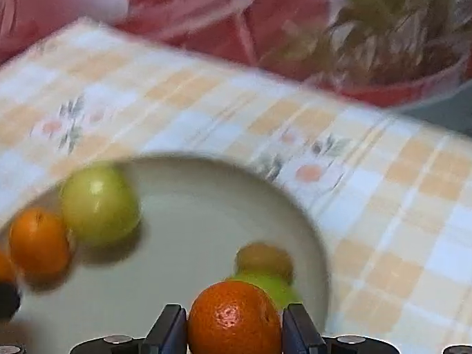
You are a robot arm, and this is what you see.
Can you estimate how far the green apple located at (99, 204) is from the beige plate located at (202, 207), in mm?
Close to 62 mm.

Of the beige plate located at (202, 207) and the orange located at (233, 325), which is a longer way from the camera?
The beige plate is further.

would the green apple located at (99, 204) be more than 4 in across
No.

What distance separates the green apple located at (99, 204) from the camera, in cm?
Close to 27.2 cm.

